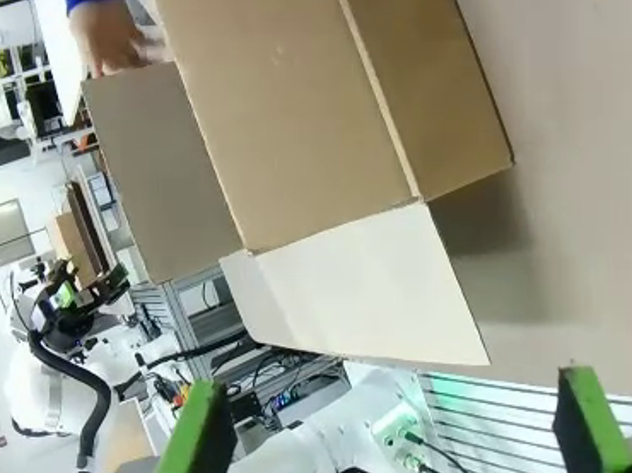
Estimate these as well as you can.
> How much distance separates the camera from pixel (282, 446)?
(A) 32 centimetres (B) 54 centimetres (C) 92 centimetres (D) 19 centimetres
(C) 92 centimetres
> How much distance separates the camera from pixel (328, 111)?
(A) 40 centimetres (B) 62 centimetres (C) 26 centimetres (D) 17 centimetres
(A) 40 centimetres
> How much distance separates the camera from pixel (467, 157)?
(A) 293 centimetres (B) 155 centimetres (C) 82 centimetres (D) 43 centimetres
(D) 43 centimetres
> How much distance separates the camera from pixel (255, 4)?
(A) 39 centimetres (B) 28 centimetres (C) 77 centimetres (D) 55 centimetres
(A) 39 centimetres
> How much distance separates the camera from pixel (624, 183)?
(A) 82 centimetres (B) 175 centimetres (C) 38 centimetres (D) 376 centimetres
(C) 38 centimetres
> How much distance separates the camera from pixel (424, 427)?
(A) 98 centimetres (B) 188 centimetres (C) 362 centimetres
(A) 98 centimetres
